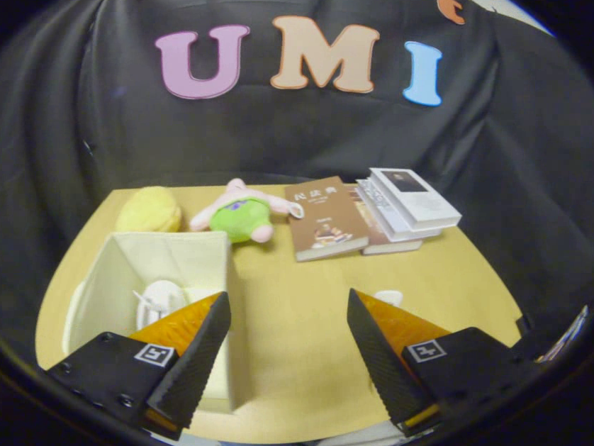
Question: Suppose this photo were printed on window glass so it reads correctly from indoors. Seen from outdoors, is the brown book at x=326, y=219 to the left or right of the white shoe at x=159, y=302?
Answer: Left

Question: Tallying items from right to left across the image, does the brown book at x=326, y=219 get tallied before the white shoe at x=159, y=302?
Answer: Yes

